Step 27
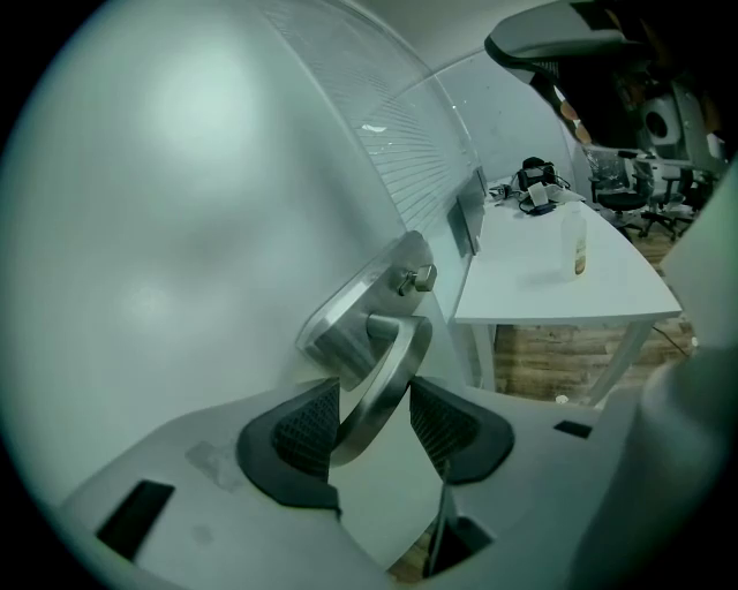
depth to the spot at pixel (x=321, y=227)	21.5 cm
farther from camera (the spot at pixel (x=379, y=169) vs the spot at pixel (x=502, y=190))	the spot at pixel (x=502, y=190)
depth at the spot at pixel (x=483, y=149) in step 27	159.3 cm
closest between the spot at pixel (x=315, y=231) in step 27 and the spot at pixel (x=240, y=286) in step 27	the spot at pixel (x=240, y=286) in step 27
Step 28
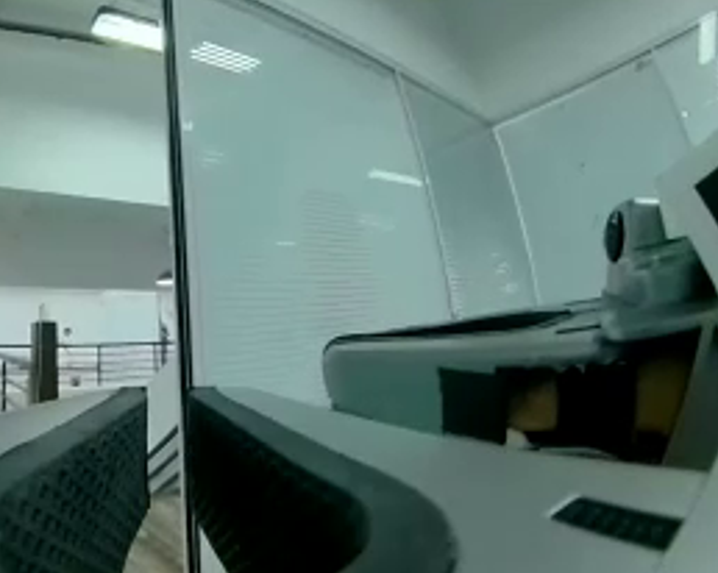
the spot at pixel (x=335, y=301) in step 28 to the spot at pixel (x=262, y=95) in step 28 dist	70.3 cm
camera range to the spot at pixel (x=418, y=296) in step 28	178.2 cm
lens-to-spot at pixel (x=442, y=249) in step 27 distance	50.3 cm
